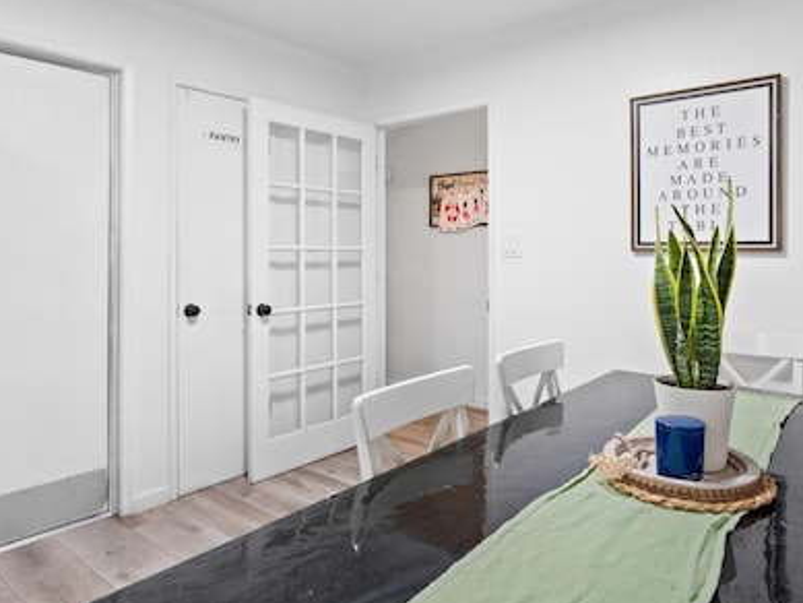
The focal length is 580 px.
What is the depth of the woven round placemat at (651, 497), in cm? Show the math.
Opposite edges: (610, 487), (778, 485)
True size ≈ 29.6 cm
Apparent size = √((778 - 610)² + (487 - 485)²) = 168 px
Distance from the camera = focal length × true size / apparent size = 580 × 29.6 / 168 = 102.2 cm
